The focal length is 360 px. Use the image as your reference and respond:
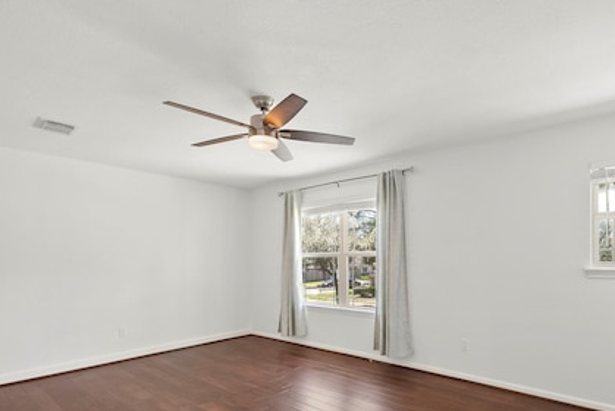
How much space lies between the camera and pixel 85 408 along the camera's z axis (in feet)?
10.3

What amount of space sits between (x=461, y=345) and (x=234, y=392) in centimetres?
232

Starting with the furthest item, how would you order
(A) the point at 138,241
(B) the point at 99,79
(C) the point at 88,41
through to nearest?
1. (A) the point at 138,241
2. (B) the point at 99,79
3. (C) the point at 88,41

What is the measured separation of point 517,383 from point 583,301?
0.98 metres

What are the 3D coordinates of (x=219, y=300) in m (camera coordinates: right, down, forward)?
(-1.36, 1.56, 5.78)

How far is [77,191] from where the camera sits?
466 cm

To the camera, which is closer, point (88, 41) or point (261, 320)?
point (88, 41)

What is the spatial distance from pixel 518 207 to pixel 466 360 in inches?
64.4

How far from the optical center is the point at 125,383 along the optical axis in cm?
376

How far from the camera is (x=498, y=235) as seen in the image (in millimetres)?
3239

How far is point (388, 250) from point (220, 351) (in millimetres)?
2756

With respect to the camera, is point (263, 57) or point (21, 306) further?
point (21, 306)

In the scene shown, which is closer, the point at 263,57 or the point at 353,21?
the point at 353,21

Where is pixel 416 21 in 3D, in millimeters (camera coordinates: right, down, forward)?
(561, -904, 1842)

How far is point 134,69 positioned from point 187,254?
11.6 ft

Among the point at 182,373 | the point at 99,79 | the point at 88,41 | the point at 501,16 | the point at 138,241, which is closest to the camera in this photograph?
the point at 501,16

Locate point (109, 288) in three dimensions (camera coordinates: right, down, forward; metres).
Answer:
(-2.45, 1.10, 4.78)

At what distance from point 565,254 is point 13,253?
5.51 metres

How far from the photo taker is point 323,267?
5157 millimetres

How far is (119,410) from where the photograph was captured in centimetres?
309

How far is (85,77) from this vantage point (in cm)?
262

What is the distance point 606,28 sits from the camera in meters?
1.76

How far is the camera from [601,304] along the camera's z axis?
8.34ft
